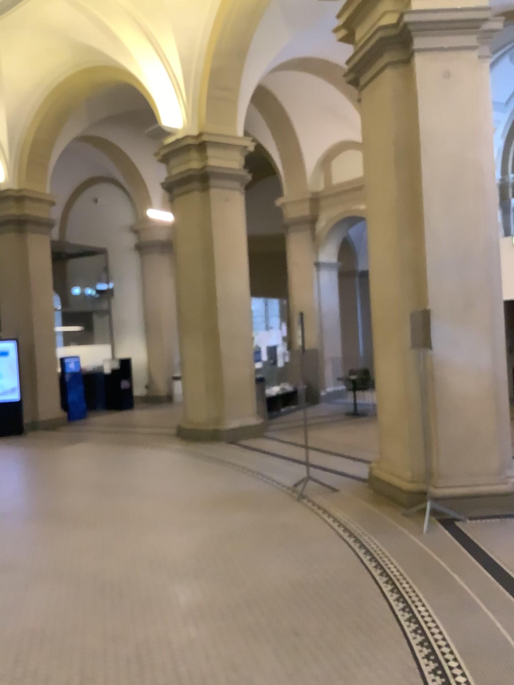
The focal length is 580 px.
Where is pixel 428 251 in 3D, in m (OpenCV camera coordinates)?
(1.48, -0.72, 4.94)

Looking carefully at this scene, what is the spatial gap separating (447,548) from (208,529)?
1.83m

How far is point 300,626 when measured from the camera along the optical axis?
122 inches

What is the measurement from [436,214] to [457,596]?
10.1 feet

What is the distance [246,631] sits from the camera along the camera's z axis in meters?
3.09

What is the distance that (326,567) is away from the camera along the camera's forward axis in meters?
3.84

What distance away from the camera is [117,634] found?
314cm

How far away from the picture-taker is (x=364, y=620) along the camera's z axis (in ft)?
10.3

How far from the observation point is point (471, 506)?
4855mm

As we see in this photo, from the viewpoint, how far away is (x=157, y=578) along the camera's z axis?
12.5ft

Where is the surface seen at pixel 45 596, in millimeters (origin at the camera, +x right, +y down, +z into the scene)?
(-1326, 1650, 3629)

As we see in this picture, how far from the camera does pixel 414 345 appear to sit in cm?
480

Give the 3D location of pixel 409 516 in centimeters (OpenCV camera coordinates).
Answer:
(127, 150, 475)

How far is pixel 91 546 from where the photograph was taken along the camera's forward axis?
443cm
